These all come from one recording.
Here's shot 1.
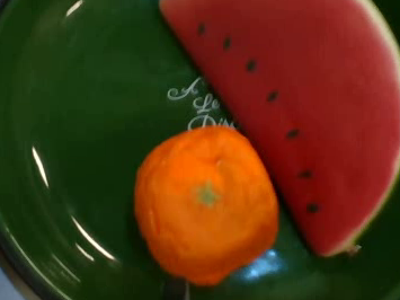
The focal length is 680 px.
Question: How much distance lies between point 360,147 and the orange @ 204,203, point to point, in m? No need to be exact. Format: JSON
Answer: {"value_m": 0.07}

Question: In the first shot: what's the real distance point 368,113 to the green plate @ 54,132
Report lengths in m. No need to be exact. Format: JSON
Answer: {"value_m": 0.14}

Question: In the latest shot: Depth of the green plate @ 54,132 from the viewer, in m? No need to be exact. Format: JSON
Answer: {"value_m": 0.32}

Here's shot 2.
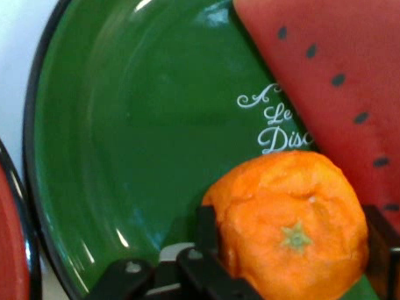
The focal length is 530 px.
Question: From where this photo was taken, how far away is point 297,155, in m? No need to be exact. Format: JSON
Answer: {"value_m": 0.19}

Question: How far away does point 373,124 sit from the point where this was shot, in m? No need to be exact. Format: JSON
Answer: {"value_m": 0.22}

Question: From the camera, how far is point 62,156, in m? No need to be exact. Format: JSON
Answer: {"value_m": 0.21}

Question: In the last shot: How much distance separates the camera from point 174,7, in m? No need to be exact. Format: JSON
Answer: {"value_m": 0.24}

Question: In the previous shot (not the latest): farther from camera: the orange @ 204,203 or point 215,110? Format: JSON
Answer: {"value": "point 215,110"}

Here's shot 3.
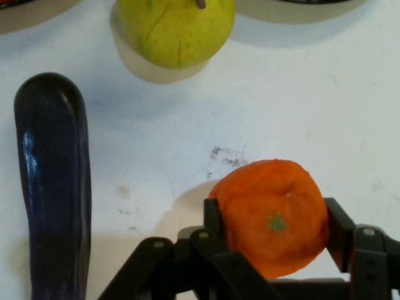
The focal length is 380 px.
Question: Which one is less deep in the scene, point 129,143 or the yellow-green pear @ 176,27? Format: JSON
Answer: {"value": "yellow-green pear @ 176,27"}

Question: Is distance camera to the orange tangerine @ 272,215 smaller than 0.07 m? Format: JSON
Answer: {"value": false}

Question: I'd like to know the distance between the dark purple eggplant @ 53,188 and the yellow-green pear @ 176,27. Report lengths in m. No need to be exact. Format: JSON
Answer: {"value_m": 0.12}

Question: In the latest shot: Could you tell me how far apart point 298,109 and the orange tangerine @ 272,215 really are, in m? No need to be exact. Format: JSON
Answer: {"value_m": 0.15}

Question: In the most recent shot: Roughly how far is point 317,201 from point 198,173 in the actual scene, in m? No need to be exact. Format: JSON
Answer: {"value_m": 0.12}

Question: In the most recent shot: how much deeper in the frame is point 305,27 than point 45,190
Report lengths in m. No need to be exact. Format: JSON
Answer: {"value_m": 0.07}

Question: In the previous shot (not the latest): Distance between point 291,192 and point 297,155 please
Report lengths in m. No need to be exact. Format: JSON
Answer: {"value_m": 0.02}

